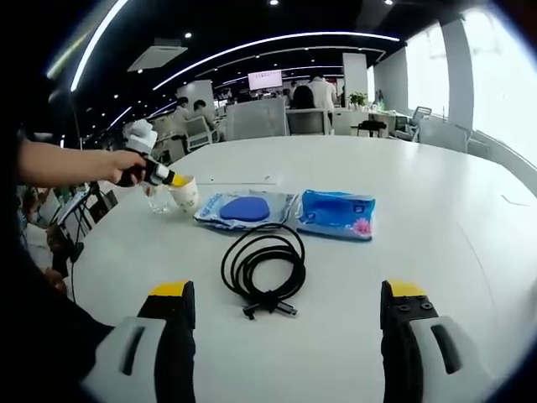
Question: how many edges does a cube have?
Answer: twelve

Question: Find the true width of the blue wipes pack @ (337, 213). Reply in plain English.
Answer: From the image, the width of the blue wipes pack @ (337, 213) is estimated at 8.2cm.

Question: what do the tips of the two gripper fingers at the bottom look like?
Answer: they're black with a yellow patch on top.

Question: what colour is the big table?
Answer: white

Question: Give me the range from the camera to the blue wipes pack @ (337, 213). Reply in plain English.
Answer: From the lens, the blue wipes pack @ (337, 213) is about 30.9cm away.

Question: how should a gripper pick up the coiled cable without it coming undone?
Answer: pinch it where it's bundled together

